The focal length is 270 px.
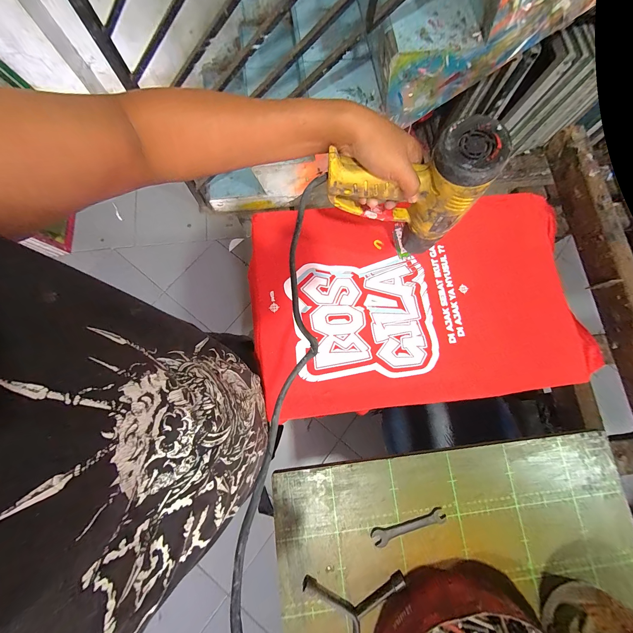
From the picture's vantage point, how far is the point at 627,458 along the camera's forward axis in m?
0.481

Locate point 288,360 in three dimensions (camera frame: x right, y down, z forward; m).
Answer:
(-0.052, 0.081, 0.486)

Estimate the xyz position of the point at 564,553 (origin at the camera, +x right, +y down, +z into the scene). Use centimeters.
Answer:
(40.5, 38.7, 43.6)

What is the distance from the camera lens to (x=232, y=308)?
4.585 feet

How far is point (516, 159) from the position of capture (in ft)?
4.984

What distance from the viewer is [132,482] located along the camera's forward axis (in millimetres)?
203

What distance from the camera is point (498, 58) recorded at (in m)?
0.907

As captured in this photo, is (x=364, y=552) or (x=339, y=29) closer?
(x=364, y=552)

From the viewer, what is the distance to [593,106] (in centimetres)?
133.9

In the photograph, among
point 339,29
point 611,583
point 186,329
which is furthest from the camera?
point 339,29

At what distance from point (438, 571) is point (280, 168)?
1424mm

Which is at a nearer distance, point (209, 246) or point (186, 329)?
point (186, 329)

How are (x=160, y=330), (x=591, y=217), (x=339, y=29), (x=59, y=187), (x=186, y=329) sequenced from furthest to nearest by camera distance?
(x=339, y=29) → (x=591, y=217) → (x=186, y=329) → (x=160, y=330) → (x=59, y=187)

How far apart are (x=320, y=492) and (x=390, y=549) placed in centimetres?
13.7

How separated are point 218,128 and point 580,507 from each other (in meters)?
0.766

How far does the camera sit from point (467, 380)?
48.4 cm

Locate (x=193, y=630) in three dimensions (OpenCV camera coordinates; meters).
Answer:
(-0.518, 1.322, 1.124)

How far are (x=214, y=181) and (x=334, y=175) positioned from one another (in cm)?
140.4

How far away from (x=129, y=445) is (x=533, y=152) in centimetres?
214.8

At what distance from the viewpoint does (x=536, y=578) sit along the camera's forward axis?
43.1cm

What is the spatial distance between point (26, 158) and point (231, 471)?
1.064 ft

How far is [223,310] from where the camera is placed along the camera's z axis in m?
1.396

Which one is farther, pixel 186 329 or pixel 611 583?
pixel 611 583
